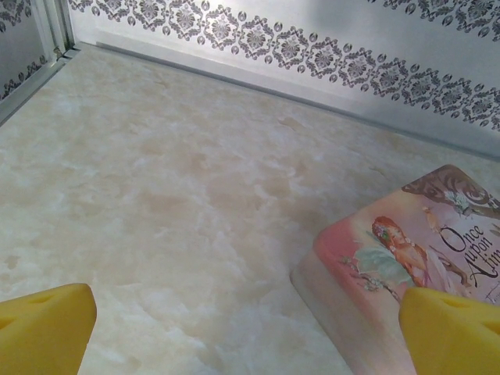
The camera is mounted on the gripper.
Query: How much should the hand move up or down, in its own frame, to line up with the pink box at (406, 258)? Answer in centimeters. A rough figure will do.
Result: down: 10
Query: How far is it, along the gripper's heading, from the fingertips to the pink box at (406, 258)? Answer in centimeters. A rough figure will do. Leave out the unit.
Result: 15
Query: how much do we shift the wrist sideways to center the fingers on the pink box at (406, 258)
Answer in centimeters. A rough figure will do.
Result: right: 14
